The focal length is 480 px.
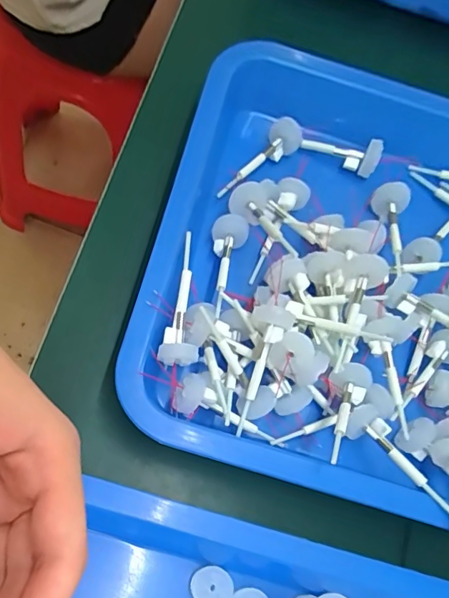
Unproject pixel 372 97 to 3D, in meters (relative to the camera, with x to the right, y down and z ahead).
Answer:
(0.084, -0.113, 0.367)

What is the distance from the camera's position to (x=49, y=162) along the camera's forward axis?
1.338 m

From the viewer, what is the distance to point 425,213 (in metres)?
0.375

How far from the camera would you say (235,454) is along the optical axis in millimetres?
225

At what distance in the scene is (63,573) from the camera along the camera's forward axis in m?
0.120

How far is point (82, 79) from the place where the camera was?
83.5 centimetres

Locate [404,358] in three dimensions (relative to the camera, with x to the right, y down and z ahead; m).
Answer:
(0.102, 0.042, 0.309)

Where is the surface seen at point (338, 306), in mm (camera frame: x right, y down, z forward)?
(59, 11, 287)

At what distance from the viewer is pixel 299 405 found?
0.859 feet

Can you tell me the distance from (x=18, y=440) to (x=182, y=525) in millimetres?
100

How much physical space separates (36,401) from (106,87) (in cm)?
78.5

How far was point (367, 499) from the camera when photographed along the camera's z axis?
0.234 meters

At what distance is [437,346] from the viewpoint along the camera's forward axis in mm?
305

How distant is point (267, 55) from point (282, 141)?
0.171ft

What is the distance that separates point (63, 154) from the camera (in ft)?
4.445
